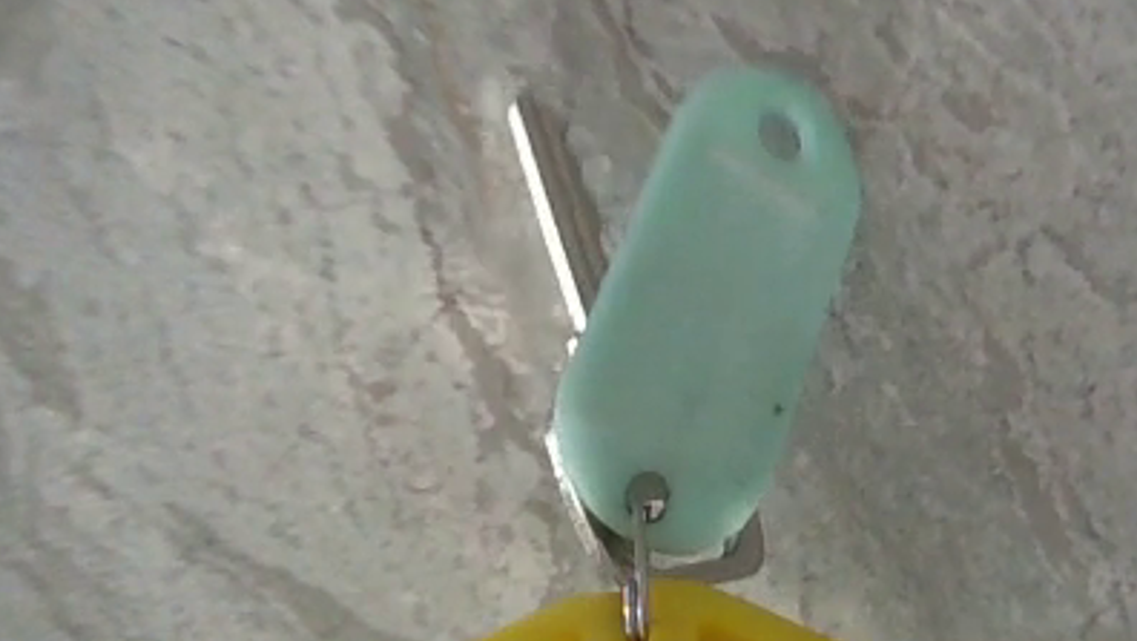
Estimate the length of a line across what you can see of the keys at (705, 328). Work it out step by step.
Physical size ≈ 4.9 cm
Opposite edges: (678, 103), (736, 580)
Apparent size = √((736 − 678)² + (580 − 103)²) = 481 px
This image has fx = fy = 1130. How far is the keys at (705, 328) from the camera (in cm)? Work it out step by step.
Depth = focal length × physical size / apparent size = 1130 × 4.9 / 481 = 11.5 cm
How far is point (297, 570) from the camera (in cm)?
12.5
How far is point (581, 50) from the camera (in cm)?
12.1
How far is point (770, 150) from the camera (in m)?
0.11
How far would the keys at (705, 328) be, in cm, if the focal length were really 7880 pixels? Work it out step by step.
Depth = focal length × physical size / apparent size = 7880 × 4.9 / 481 = 80.3 cm
